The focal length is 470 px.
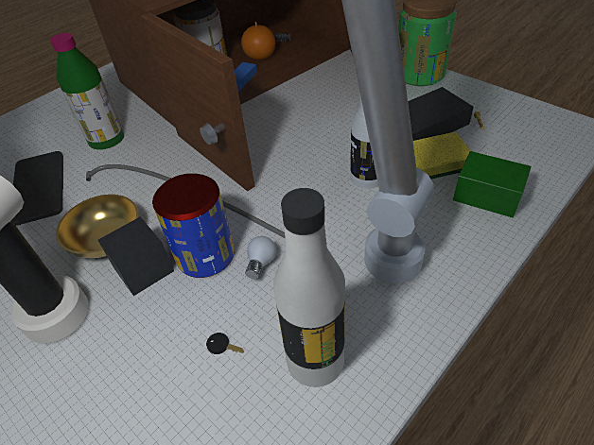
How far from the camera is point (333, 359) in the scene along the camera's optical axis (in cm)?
44.4

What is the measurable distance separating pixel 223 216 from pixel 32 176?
1.213 ft

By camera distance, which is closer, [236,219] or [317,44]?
[236,219]

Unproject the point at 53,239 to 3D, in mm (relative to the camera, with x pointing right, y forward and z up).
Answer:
(-327, 638, -23)

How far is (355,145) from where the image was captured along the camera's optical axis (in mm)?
622

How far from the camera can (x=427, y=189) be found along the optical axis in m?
0.488

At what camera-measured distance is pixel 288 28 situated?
0.998m

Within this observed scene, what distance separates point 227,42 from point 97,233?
1.739 ft

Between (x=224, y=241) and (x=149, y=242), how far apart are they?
85mm

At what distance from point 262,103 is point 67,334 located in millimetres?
488

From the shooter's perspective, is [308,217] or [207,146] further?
[207,146]

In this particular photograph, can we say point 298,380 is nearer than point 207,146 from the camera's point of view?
Yes

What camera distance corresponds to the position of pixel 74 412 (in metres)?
0.474

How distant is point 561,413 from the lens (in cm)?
116.9

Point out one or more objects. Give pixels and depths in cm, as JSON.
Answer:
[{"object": "bowl", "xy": [94, 224], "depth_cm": 64.4}, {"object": "sponge", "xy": [441, 155], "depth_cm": 66.4}, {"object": "block", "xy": [491, 183], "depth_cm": 59.1}]

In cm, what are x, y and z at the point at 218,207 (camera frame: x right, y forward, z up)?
(-8.7, 52.0, 1.7)

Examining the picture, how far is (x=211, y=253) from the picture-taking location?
54.7cm

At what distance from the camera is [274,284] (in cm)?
38.9
